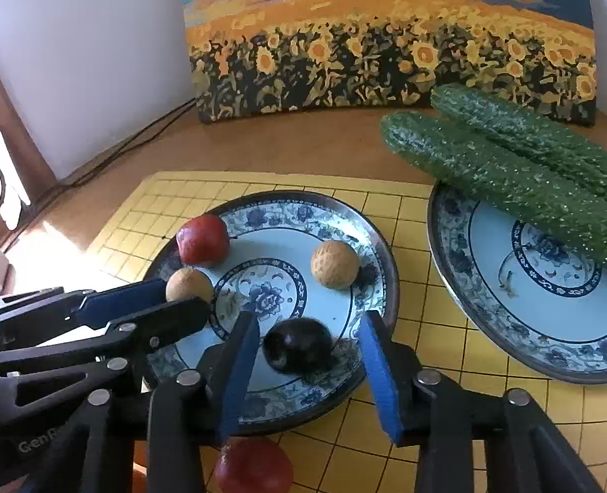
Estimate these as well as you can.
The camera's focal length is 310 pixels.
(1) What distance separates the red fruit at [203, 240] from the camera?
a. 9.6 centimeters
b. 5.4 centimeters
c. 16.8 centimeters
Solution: c
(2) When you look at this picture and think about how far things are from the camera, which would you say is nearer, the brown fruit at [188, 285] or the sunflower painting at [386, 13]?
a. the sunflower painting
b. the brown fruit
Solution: b
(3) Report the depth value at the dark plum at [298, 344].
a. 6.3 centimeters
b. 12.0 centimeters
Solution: b
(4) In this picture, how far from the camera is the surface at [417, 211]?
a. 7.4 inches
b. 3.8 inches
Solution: a
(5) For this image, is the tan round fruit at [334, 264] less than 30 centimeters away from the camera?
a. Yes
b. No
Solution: a
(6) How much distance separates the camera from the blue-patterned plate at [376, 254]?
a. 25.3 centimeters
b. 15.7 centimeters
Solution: b
